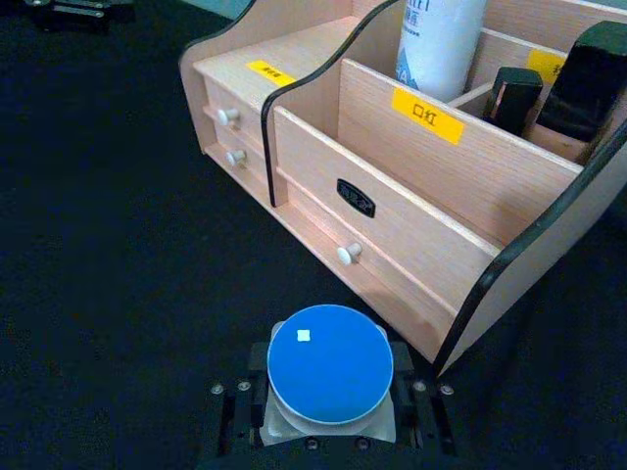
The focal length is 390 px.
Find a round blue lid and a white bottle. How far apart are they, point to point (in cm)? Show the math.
Round blue lid: pixel (329, 354), depth ~ 14.6 cm
White bottle: pixel (441, 28), depth ~ 20.5 cm
Offset in the image plane ~ 16.8 cm
Depth offset = 20.5 - 14.6 = 5.9 cm
Straight-line distance = sqrt(offset in the image plane**2 + depth offset**2) = sqrt(16.8**2 + 5.9**2) = 17.8 cm
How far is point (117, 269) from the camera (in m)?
0.270
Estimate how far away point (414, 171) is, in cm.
24.9
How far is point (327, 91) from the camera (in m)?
0.262
